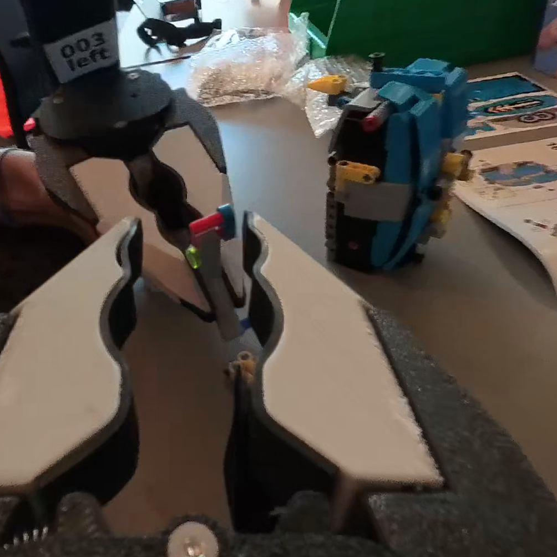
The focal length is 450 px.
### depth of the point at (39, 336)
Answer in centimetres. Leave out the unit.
8.0

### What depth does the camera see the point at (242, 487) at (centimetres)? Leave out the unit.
20.9

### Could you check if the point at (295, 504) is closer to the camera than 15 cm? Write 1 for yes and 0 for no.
1

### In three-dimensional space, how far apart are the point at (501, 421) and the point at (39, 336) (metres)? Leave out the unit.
0.220

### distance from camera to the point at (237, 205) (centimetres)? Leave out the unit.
38.2

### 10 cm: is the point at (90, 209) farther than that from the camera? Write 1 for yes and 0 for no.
1

